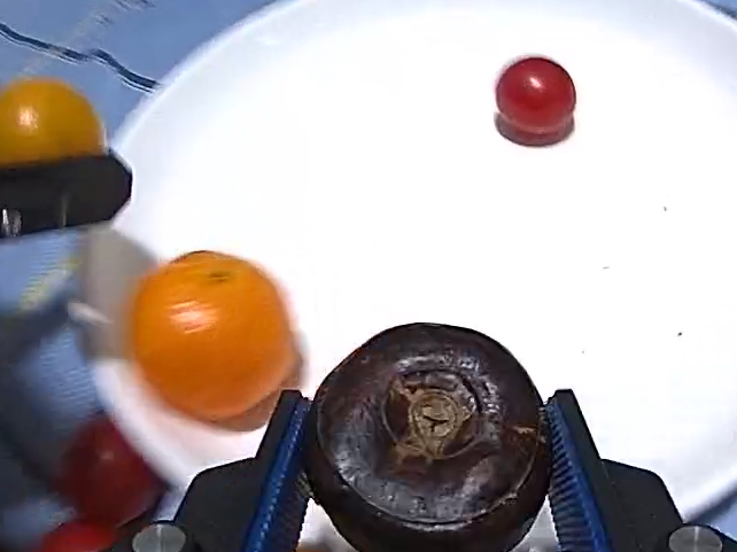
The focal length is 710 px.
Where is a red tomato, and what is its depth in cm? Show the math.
Position in the image: (537, 99)
Endpoints: (536, 57), (536, 144)
Size in the image = 144 - 57 = 87 px
Real size ≈ 3.2 cm
Depth = focal length · real size / size in the image = 710 · 3.2 / 87 = 26.1 cm
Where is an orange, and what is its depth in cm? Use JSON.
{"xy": [211, 332], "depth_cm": 17.2}
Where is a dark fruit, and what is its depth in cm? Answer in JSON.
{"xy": [423, 445], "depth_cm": 11.1}
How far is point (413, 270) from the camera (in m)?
0.231
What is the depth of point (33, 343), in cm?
23.1
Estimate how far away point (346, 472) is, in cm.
10.7
